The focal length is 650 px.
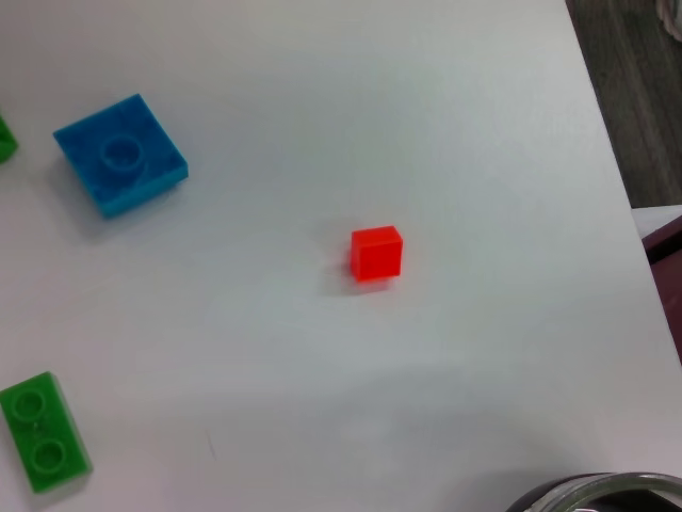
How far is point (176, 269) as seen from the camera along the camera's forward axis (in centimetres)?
21.8

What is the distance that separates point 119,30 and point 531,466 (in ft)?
0.701

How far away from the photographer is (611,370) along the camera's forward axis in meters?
0.232

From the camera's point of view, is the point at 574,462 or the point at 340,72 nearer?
the point at 574,462

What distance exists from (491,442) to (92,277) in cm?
14.2

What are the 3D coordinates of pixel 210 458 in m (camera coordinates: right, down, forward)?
(-0.038, 0.061, 0.201)

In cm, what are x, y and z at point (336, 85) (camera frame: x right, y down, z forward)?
(0.1, -6.8, 25.3)

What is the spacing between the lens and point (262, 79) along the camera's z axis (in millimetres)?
248

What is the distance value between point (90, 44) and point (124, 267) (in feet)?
0.288

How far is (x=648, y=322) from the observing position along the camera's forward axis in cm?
24.1

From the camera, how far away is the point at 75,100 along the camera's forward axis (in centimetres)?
23.2

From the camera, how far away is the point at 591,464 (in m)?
0.220

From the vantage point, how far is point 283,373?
213 millimetres

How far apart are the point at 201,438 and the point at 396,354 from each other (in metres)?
0.069

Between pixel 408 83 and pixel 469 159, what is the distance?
39 millimetres

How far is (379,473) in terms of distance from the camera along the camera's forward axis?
208 mm

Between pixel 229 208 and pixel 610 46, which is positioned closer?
pixel 229 208

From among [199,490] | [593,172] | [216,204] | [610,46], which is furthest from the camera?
[610,46]

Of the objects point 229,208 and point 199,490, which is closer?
point 199,490

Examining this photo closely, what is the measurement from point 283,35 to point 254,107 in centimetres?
3.5

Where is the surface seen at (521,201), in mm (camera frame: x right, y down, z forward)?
(72, -23, 249)

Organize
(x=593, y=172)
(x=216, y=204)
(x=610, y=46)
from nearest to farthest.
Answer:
(x=216, y=204)
(x=593, y=172)
(x=610, y=46)

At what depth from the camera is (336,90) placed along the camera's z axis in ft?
0.828
